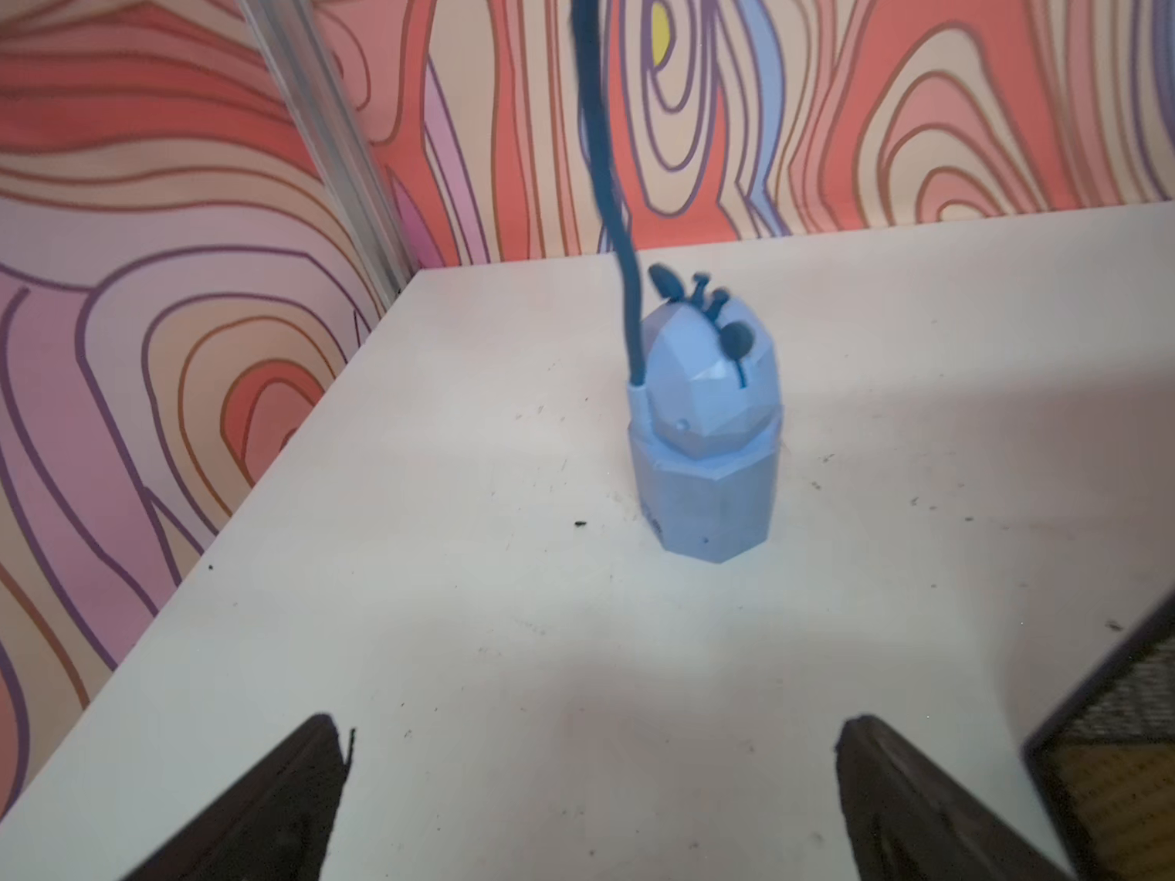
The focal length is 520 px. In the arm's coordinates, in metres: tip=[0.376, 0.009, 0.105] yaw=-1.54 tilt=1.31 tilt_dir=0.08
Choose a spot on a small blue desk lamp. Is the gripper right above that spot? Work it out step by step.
Small blue desk lamp: at (701, 352)
Spot straight below the gripper: (640, 869)
Gap right in the picture ≈ 0.039 m
Gap up in the picture ≈ 0.106 m
Picture right, in the arm's axes = (cos(yaw), sin(yaw)) = (cos(-1.54), sin(-1.54)) = (0.031, -1.000)
Picture up, in the arm's axes = (-sin(yaw), cos(yaw)) = (1.000, 0.031)
Move = gap right * picture right + gap up * picture up = 0.039 * (0.031, -1.000) + 0.106 * (1.000, 0.031) = (0.107, -0.036) m
Goal = tip + move = (0.376, 0.009) + (0.107, -0.036) = (0.483, -0.027) m
Distance to move = sqrt(0.107^2 + (-0.036)^2) = 0.113 m
Lined up (within 0.02 m)? 0.113 >= 0.02, so no
